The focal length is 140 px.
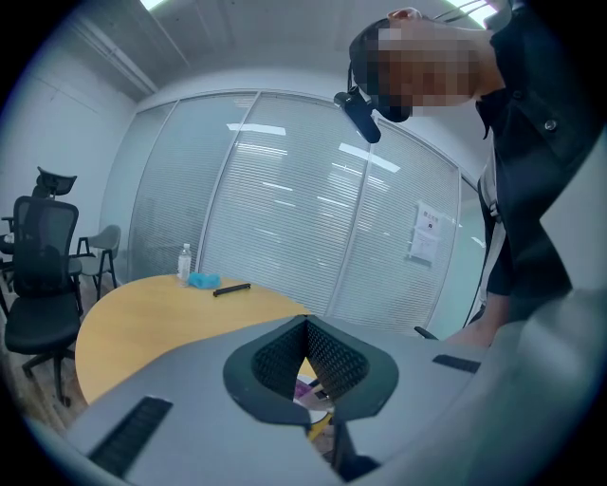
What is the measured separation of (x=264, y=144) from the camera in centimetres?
95.8

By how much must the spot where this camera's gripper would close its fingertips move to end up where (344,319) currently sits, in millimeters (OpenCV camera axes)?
(321, 540, 927)

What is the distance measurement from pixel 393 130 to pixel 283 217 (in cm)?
129.3

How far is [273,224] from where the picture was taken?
0.989m

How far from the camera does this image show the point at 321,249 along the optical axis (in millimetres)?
1003

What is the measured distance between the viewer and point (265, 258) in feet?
3.280

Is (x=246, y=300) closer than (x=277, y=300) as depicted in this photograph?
Yes

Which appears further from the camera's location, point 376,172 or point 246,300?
point 376,172

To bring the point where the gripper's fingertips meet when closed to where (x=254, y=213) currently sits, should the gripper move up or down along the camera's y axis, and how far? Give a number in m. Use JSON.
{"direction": "up", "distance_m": 0.284}

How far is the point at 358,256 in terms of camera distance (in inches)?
39.89

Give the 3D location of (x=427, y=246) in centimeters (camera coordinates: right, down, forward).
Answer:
(108.1, 1.1, 101.6)

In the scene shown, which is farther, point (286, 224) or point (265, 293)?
point (286, 224)

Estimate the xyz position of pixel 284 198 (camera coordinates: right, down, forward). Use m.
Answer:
(-0.138, -0.329, 0.982)

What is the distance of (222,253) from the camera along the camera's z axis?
0.996 metres

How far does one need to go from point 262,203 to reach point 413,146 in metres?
1.473

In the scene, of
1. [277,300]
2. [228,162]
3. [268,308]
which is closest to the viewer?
[268,308]

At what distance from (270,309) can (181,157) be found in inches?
59.01

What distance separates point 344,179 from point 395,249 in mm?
673

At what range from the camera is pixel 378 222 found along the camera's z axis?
1.004 meters

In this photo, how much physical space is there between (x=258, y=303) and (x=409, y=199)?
53.23 inches

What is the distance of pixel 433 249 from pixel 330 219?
1.005 meters

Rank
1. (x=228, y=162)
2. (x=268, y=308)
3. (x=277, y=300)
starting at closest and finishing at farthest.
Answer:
1. (x=268, y=308)
2. (x=277, y=300)
3. (x=228, y=162)

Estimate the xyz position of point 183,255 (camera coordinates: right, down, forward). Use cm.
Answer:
(-60.7, 5.5, 59.8)

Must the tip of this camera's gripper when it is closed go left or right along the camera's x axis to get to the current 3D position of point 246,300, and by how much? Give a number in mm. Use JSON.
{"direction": "left", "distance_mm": 320}

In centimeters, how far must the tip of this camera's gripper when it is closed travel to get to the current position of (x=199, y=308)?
65.0

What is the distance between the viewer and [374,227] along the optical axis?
3.297ft

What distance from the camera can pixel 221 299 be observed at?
64.3 cm
